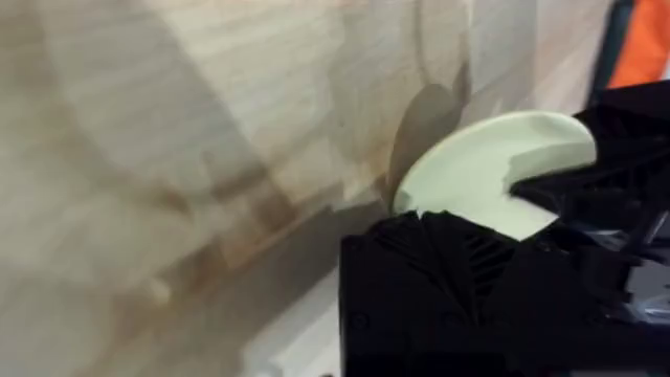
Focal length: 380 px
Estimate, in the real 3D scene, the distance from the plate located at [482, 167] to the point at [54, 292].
Approx. 0.200 m.
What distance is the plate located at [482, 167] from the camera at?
Approx. 0.216 m.
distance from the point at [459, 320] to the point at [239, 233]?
Approx. 0.080 m.
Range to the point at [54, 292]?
Approx. 0.094 m.
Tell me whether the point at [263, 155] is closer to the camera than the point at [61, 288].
No.
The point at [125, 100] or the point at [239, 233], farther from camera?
The point at [239, 233].
